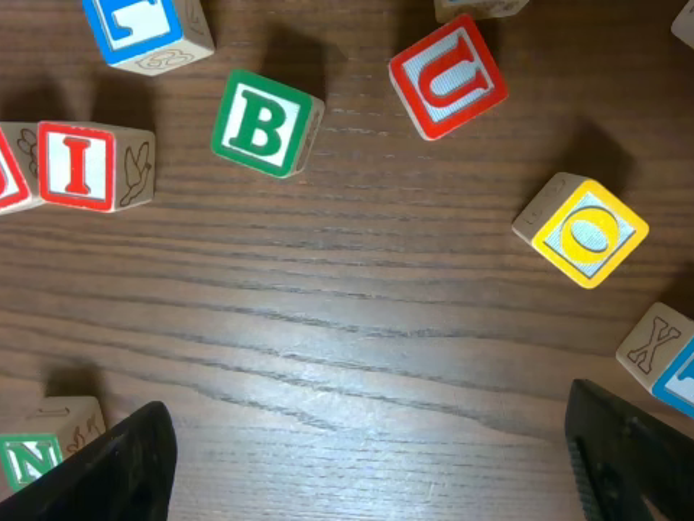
Input: Tell me if the yellow-faced cube seen at [580, 226] is wider than 20 millimetres.
Output: Yes.
Input: How far from the yellow-faced cube seen at [580, 226] is the red-framed cube seen at [94, 157]? I need it in millimetres. Just the number.
Output: 173
Input: What's the distance to the yellow-faced cube seen at [580, 226] from the camera position? I need it in millimetres. Just the number.
Output: 161
Input: Depth estimate for the red-framed cube seen at [94, 157], please. I need it in millimetres. Just the number.
Output: 168
